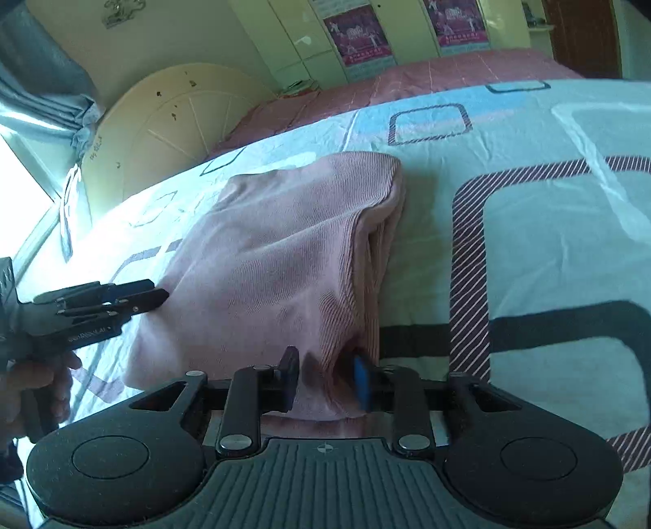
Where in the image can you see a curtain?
(44, 94)

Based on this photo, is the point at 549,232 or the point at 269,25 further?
the point at 269,25

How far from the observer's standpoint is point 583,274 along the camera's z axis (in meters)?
0.134

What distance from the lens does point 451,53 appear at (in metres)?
1.652

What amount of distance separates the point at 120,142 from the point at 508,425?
5.088ft

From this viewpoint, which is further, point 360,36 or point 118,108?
point 360,36

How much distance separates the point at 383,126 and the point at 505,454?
39.3cm

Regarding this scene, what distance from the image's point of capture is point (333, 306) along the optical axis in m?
0.138

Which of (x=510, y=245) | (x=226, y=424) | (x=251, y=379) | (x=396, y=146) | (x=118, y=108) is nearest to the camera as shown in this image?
(x=226, y=424)

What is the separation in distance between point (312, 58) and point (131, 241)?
2.230m

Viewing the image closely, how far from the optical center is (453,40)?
157.2cm

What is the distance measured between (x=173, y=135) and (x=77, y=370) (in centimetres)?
142.8

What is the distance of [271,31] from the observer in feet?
5.753

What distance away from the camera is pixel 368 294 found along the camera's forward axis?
14.7cm

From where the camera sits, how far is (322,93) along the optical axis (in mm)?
1607

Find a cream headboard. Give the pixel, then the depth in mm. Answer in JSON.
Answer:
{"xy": [171, 121], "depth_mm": 1296}

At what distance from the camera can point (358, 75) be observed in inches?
78.40

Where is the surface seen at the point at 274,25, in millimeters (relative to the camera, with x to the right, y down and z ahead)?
(-403, -2001, 1703)

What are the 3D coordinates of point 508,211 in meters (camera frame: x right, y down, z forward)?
(0.137, -0.053, 0.195)
